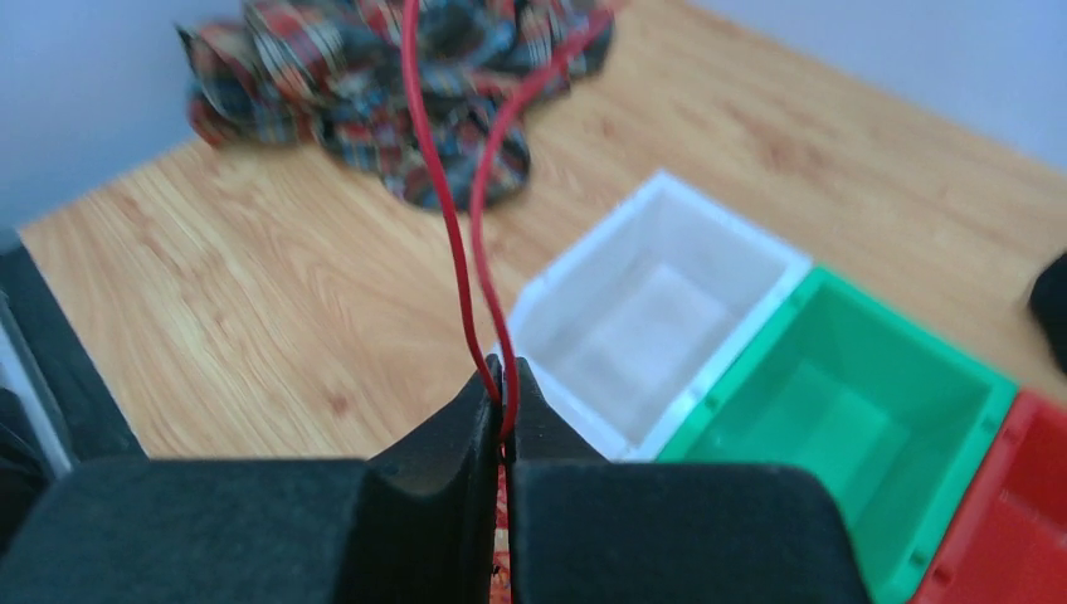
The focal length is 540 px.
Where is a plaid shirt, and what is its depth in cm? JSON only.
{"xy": [295, 68], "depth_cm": 45.7}
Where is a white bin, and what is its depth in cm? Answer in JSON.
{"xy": [634, 320], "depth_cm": 40.7}
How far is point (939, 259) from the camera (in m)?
0.431
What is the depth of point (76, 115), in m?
0.484
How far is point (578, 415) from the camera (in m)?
0.324
